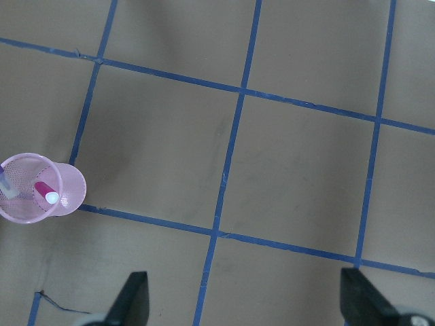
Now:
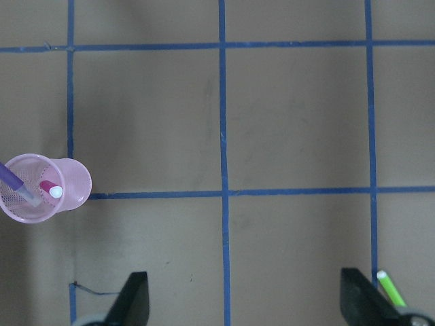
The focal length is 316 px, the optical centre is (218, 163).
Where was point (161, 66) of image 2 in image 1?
[180, 98]
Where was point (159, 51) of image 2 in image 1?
[182, 83]
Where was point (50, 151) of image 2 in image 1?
[53, 154]
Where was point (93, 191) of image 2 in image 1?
[85, 202]
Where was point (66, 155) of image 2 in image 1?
[67, 161]
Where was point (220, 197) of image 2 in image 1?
[209, 236]
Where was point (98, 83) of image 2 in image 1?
[117, 99]
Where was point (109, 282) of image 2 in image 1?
[76, 298]
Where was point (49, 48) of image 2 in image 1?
[78, 55]
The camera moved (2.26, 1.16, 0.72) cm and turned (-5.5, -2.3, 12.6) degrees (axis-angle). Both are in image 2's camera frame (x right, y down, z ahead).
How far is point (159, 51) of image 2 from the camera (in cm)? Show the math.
In image 1: (182, 83)
Lens distortion: small
Without the rotation = (182, 83) rotated by (5.5, 2.3, -12.6) degrees = (174, 59)
Parallax in x = 174 - 159 = 15 px
Pixels from centre = 174 - 218 = -44 px
Depth = (focal length * move right - pixels from centre * move ahead) / parallax = (316 * 2.26 - (-44) * 0.72) / 15 = (714.16 - (-31.68)) / 15 = 745.84 / 15 = 49.7 cm
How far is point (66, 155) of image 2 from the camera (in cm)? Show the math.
In image 1: (67, 161)
Lens distortion: small
Without the rotation = (67, 161) rotated by (5.5, 2.3, -12.6) degrees = (82, 162)
Parallax in x = 82 - 66 = 16 px
Pixels from centre = 82 - 218 = -136 px
Depth = (focal length * move right - pixels from centre * move ahead) / parallax = (316 * 2.26 - (-136) * 0.72) / 16 = (714.16 - (-97.92)) / 16 = 812.08 / 16 = 50.8 cm
